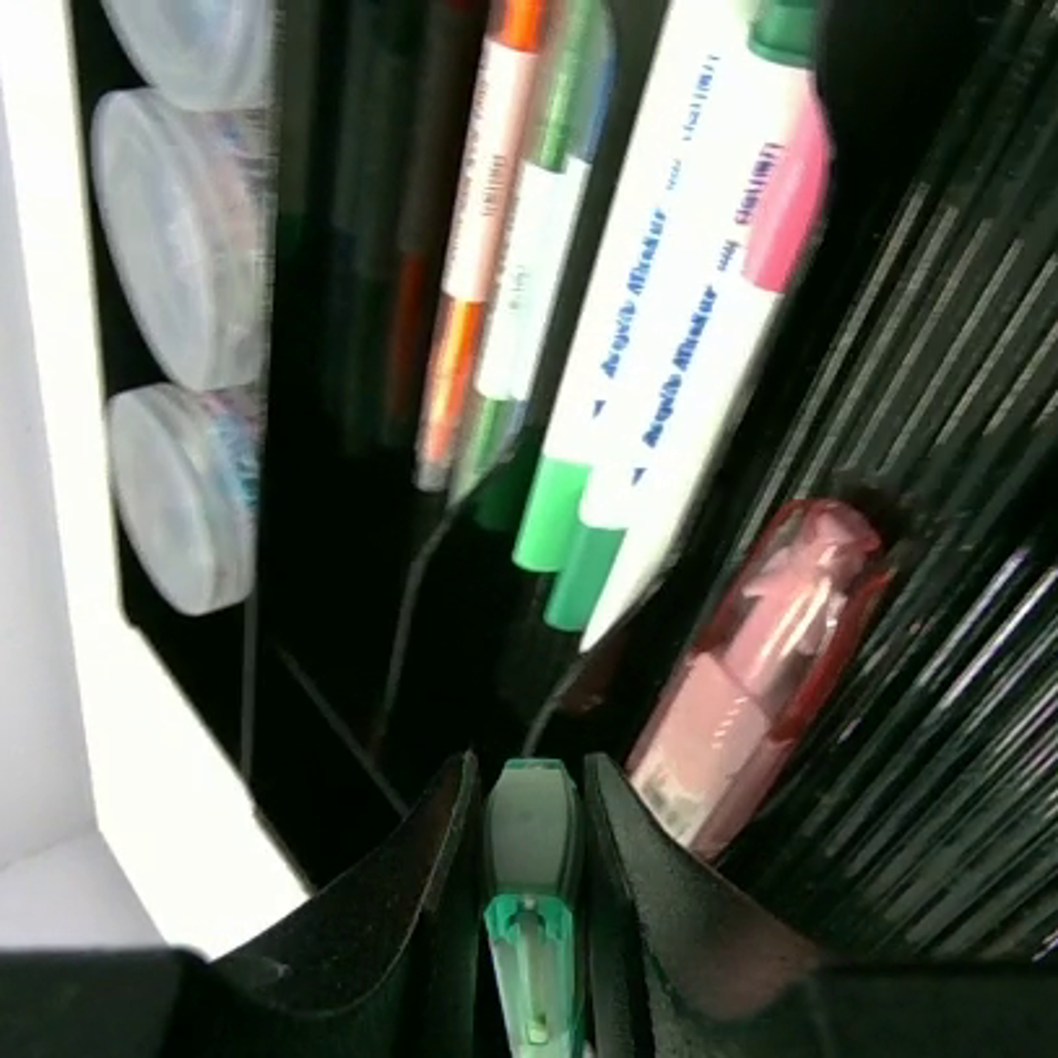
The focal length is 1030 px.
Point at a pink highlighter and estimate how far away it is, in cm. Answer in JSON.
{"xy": [770, 656], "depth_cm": 17.1}
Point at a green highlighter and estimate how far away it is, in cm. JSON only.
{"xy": [534, 817], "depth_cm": 14.1}
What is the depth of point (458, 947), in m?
0.126
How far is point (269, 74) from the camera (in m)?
0.163
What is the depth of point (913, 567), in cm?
15.8
